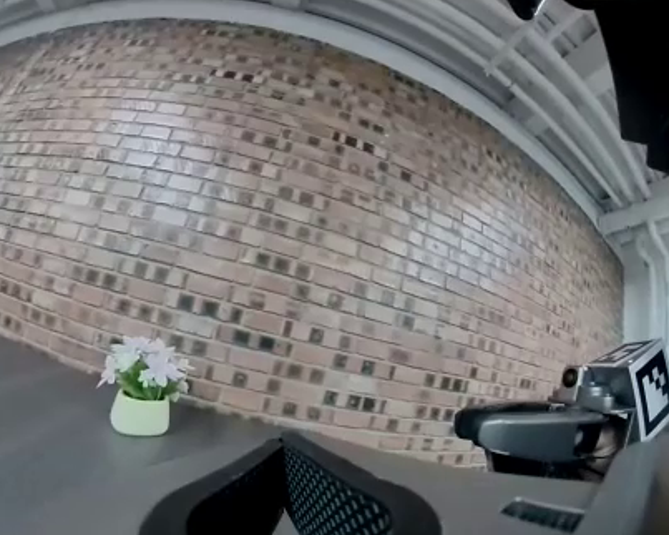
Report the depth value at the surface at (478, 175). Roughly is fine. around 1142 millimetres
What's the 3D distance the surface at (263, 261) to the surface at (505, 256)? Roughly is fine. around 1067 millimetres
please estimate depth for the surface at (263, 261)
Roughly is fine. around 728 millimetres
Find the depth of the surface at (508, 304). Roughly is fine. around 1048 millimetres
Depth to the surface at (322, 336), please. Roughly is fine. around 741 millimetres
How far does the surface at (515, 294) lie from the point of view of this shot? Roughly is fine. around 1078 millimetres
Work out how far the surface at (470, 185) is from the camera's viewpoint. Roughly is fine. around 1103 millimetres
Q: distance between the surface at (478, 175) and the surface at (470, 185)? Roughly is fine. around 105 millimetres
